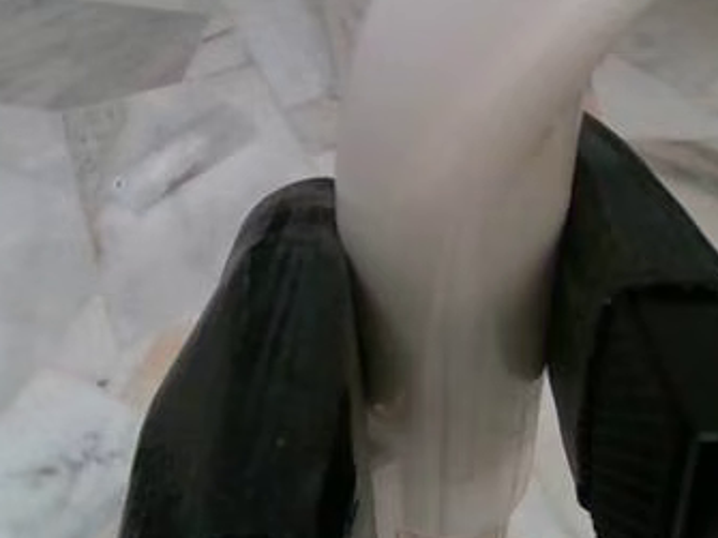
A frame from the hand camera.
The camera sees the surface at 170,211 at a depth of 108 cm.
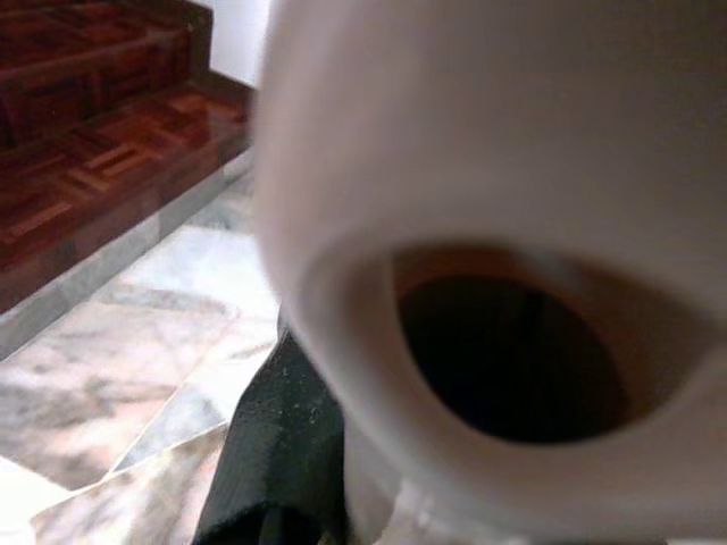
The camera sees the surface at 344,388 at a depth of 6 cm.
